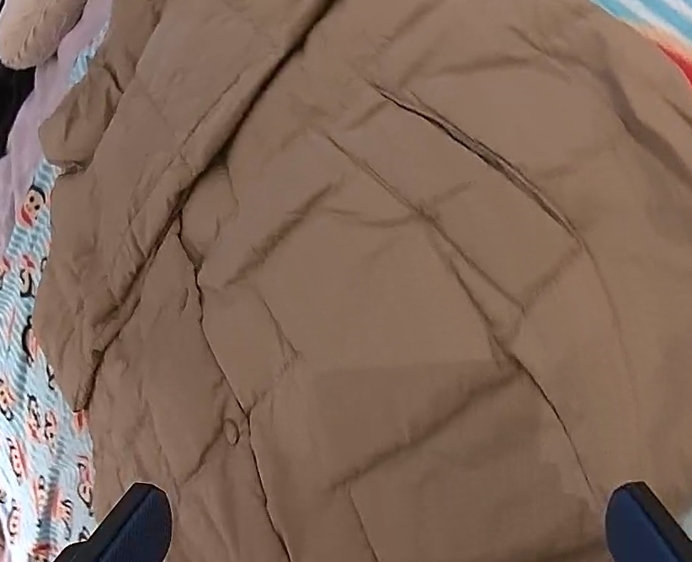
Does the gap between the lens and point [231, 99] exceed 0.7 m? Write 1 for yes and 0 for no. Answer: 0
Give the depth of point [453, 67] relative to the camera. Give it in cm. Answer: About 22.7 cm.
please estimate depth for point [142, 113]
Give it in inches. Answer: About 15.2 in.
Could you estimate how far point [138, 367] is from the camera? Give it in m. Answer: About 0.383 m.
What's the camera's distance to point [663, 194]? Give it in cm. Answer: About 16.2 cm.
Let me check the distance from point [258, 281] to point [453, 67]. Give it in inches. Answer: About 6.0 in.
